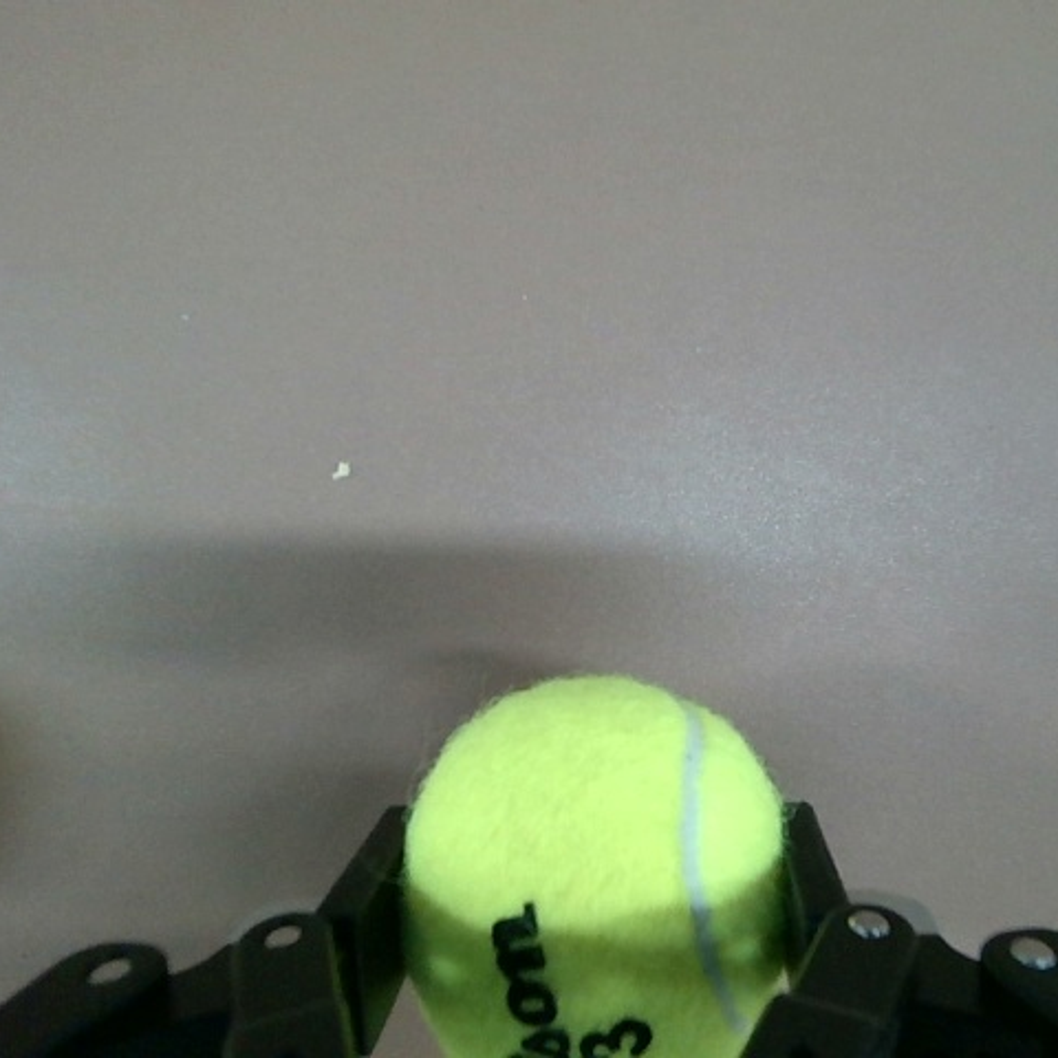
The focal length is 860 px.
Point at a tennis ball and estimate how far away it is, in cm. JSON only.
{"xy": [594, 832], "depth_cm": 12.5}
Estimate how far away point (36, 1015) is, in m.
0.097
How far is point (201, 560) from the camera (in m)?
0.223
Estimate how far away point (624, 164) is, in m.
0.227
